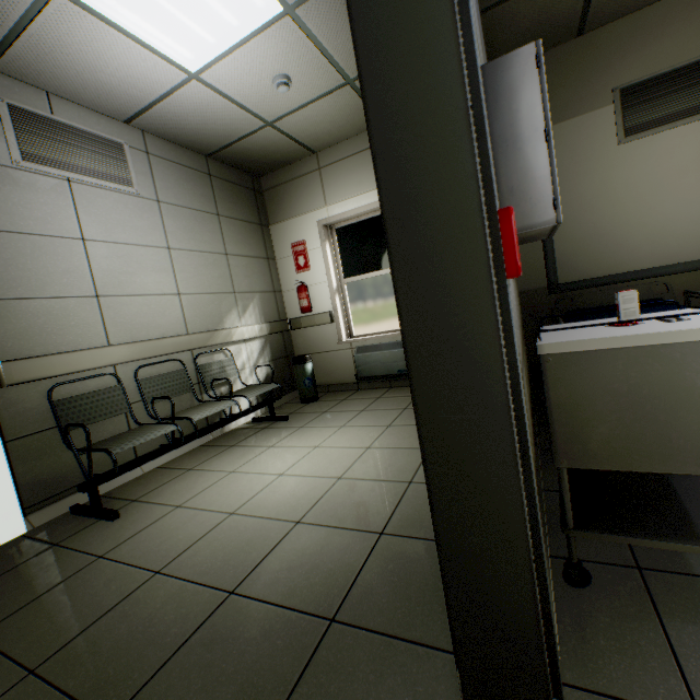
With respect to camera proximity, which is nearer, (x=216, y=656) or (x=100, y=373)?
(x=216, y=656)

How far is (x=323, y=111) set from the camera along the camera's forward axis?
149 inches

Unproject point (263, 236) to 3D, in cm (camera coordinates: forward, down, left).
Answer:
(510, -165, 127)

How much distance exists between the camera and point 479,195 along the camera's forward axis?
67 cm

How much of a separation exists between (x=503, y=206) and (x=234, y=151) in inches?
161

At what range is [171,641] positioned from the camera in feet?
4.28

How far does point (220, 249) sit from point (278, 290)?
1.13m

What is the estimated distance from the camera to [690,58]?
307cm

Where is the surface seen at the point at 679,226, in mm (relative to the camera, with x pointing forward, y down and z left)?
(3279, -1153, -3090)

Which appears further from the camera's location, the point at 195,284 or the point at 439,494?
the point at 195,284

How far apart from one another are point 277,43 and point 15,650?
3958 mm

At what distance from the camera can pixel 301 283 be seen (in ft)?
17.0

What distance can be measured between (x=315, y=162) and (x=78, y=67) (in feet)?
8.75

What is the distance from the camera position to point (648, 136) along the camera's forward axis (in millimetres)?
3264

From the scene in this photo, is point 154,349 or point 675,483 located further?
point 154,349

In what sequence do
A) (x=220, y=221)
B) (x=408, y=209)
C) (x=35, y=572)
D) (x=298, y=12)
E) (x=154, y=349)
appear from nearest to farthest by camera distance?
(x=408, y=209) < (x=35, y=572) < (x=298, y=12) < (x=154, y=349) < (x=220, y=221)

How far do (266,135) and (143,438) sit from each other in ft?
11.5

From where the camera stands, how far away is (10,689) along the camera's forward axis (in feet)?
4.02

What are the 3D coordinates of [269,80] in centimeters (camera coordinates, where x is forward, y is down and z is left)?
(318, -245, 73)

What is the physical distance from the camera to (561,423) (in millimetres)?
1136

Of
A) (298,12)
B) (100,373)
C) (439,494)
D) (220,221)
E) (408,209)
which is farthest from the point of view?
(220,221)

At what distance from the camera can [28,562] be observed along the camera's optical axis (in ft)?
6.64

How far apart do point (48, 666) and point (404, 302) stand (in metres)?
1.85
